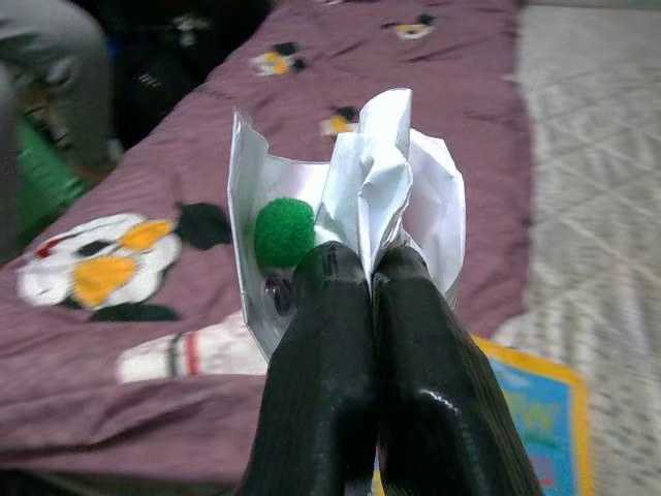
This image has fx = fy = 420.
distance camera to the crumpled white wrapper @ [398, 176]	3.5 inches
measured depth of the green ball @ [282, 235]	4.1 inches
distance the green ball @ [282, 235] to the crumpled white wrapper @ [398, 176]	1.3 inches
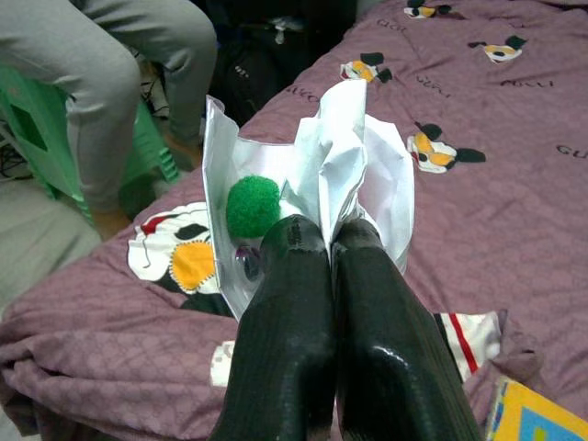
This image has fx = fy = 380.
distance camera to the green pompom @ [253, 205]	4.2 inches
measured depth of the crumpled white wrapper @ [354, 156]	3.4 inches
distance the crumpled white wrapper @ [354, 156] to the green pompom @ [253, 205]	1.3 inches
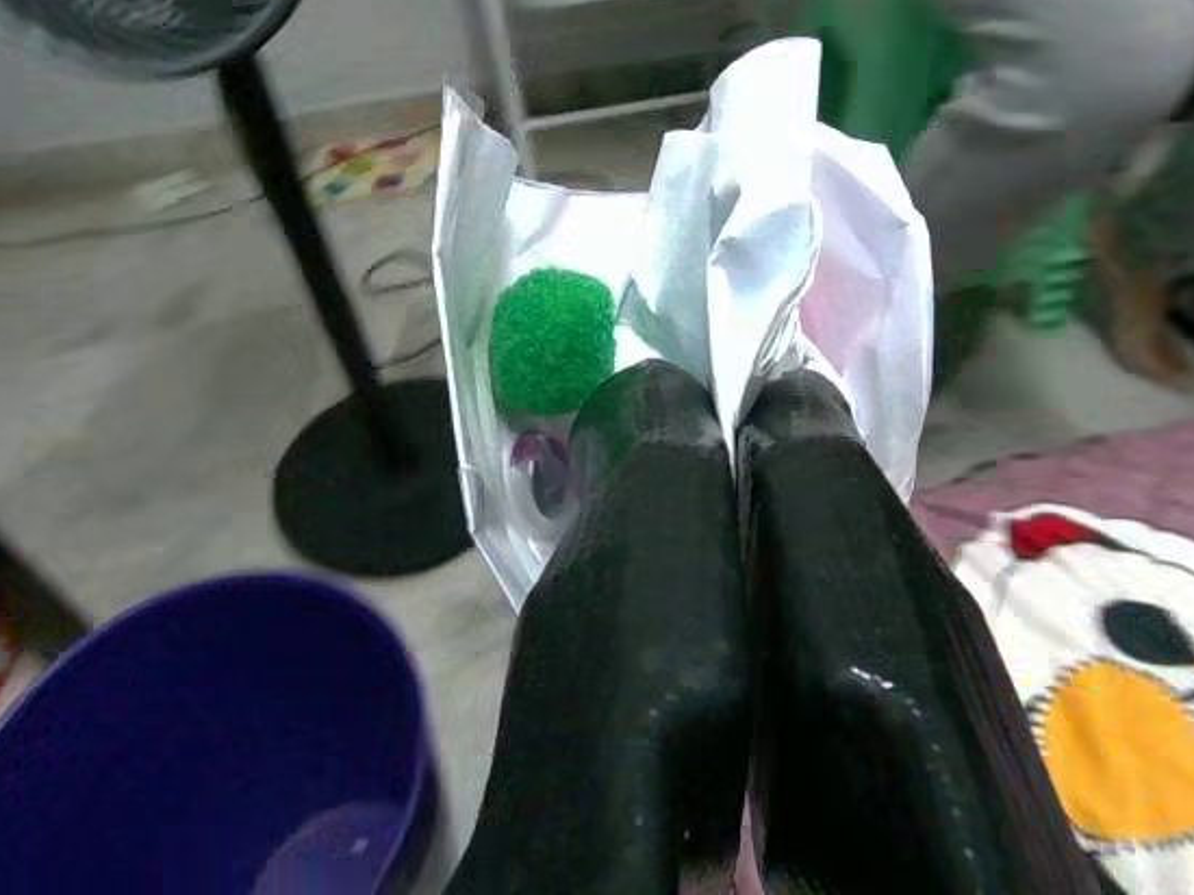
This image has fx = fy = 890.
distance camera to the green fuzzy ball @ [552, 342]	4.4 inches
